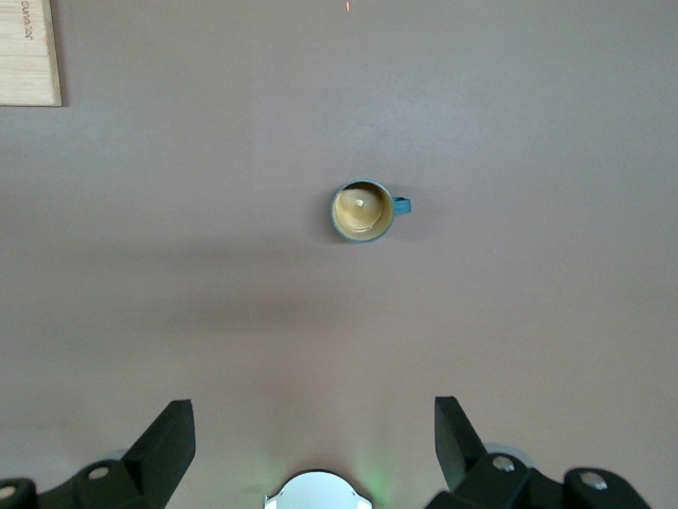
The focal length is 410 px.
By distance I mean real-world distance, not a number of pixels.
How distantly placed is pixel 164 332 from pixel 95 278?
5.36 inches

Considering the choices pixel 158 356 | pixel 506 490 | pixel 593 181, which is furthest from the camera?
pixel 158 356

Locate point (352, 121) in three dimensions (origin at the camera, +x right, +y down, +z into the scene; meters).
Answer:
(0.015, -0.195, 0.593)

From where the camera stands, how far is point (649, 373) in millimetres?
669

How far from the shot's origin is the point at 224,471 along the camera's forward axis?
0.712 meters

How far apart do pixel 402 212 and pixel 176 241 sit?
0.346 meters

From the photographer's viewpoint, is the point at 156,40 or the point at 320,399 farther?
the point at 320,399

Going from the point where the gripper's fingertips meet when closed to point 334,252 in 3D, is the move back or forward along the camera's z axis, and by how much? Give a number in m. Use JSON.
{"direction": "forward", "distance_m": 0.469}

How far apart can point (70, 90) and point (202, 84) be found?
19.3 cm

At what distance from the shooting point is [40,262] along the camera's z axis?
0.638 m

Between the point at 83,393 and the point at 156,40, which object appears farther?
the point at 83,393

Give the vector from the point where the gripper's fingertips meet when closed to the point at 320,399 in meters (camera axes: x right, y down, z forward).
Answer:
(-0.024, 0.179, 0.519)

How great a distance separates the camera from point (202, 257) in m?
0.635

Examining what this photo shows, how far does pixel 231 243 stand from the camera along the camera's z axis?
2.068 ft

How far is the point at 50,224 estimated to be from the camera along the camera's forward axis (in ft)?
2.053

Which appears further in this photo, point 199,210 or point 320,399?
point 320,399

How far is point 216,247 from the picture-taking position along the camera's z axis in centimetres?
63.2

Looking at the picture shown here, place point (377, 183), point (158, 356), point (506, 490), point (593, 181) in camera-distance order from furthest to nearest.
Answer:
point (158, 356)
point (593, 181)
point (377, 183)
point (506, 490)

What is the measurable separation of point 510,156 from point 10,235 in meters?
0.772

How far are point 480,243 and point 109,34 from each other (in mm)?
616

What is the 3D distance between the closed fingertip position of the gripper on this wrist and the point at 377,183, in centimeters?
43.9

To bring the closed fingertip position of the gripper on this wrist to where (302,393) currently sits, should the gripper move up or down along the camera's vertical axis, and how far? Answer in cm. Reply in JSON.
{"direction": "down", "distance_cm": 16.9}

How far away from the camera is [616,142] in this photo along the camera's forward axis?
0.596 metres

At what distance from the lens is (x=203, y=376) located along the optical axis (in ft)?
2.216

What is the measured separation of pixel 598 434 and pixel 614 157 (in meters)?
0.460

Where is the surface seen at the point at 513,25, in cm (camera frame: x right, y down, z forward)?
(23.9, -32.1, 56.6)

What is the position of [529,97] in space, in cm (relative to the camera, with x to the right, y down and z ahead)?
(26.9, -22.8, 58.4)
